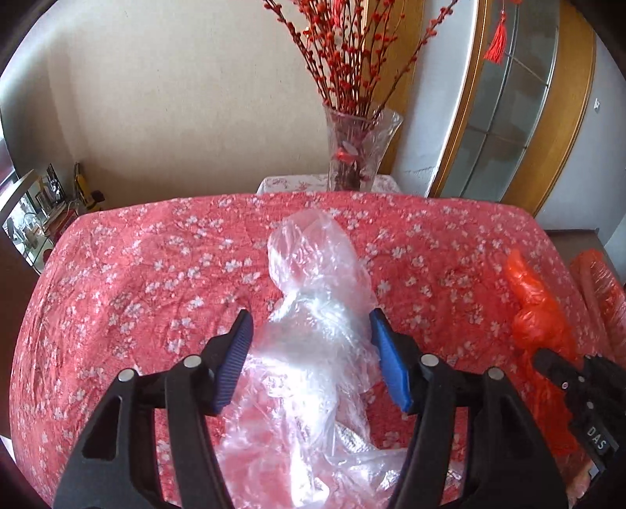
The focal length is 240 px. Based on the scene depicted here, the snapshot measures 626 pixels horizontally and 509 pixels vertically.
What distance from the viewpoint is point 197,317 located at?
14.4cm

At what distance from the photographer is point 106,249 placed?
176 millimetres

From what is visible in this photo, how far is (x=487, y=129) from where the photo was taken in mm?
924

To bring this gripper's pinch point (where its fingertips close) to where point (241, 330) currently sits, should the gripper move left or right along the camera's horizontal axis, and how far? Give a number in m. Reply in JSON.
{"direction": "left", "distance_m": 0.029}

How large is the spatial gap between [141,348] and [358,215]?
20.8 centimetres

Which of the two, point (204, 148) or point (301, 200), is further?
point (204, 148)

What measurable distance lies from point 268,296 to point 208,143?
0.664 metres

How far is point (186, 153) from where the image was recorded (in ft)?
2.084

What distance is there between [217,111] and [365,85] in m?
0.467

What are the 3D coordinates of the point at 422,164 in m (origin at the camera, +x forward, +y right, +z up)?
(0.770, 0.407, 0.337)

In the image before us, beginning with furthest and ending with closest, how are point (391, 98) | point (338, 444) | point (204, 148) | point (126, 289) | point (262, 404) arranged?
point (204, 148) > point (391, 98) > point (126, 289) > point (262, 404) > point (338, 444)

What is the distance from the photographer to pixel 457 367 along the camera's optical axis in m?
0.126

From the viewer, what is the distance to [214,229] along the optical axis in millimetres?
197

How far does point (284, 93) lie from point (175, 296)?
61.9 cm

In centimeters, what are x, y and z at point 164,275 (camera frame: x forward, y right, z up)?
(16.3, -11.4, -1.5)

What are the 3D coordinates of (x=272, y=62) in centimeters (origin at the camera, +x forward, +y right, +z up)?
(47.2, -10.1, 50.6)

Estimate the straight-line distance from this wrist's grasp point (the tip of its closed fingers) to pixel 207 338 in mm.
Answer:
68

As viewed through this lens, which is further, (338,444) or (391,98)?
(391,98)

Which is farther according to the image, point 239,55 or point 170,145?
point 170,145

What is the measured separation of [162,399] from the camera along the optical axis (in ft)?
0.188

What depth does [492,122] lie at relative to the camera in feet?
2.915

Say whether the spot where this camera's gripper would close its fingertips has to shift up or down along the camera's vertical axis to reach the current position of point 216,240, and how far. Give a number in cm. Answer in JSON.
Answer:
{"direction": "up", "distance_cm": 4.8}

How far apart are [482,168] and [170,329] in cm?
163.4

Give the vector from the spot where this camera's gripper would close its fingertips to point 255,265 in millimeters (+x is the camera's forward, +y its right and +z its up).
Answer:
(44, -41, 28)

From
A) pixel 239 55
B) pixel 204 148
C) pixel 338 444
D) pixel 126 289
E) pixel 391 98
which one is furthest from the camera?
pixel 204 148

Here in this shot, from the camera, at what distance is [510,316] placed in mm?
149

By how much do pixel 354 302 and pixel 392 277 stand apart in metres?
0.077
